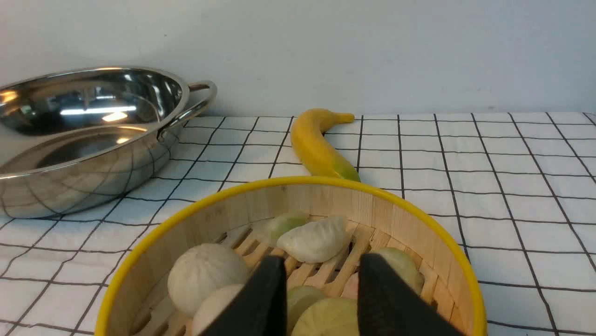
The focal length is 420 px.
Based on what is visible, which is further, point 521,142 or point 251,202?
point 521,142

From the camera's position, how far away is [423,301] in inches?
3.53

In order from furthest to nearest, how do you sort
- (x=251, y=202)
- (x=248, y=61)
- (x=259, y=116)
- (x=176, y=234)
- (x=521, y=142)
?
(x=259, y=116)
(x=248, y=61)
(x=521, y=142)
(x=251, y=202)
(x=176, y=234)

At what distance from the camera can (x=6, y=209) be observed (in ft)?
1.345

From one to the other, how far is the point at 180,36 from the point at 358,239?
377 millimetres

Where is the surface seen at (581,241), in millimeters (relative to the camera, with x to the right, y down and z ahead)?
(235, 56, 363)

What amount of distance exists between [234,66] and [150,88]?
11.6 cm

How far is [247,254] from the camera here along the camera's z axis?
34.6 centimetres

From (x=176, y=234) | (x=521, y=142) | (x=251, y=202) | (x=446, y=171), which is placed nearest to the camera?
(x=176, y=234)

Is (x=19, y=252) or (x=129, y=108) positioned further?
(x=129, y=108)

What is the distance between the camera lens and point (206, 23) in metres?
0.543

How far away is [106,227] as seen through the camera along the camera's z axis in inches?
16.50

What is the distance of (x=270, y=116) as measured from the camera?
617 mm

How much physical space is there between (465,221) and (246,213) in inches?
7.95

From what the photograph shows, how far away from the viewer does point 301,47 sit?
548 millimetres

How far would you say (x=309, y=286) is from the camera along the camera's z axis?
0.302 meters

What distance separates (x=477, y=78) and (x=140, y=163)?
427 mm

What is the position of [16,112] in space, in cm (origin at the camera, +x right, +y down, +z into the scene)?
(-37.9, -8.3, 55.3)

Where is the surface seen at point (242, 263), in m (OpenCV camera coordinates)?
(-0.044, 0.060, 0.292)

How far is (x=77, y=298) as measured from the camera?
1.126 feet

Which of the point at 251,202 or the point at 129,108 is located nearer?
the point at 251,202

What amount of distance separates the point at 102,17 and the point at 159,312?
0.429 m

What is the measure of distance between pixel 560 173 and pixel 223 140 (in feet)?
1.307
